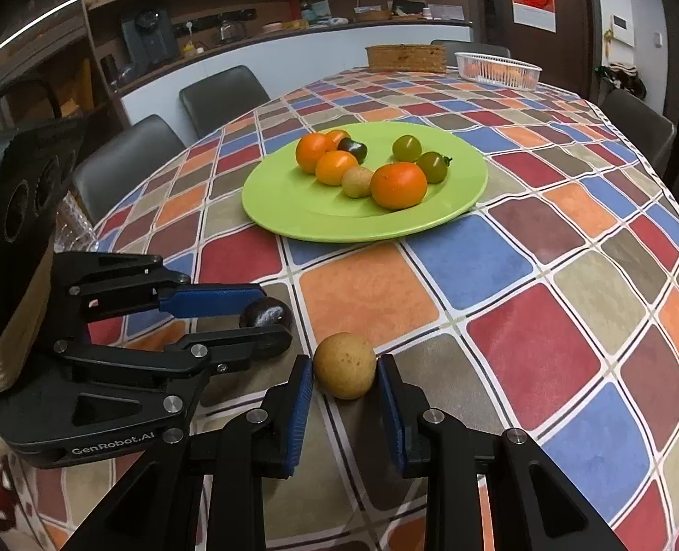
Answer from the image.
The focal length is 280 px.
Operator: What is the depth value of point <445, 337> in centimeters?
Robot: about 13.6 cm
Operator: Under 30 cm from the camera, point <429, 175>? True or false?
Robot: true
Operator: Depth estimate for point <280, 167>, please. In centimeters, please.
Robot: about 27.0 cm
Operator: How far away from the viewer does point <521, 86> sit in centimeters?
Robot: about 51.3 cm
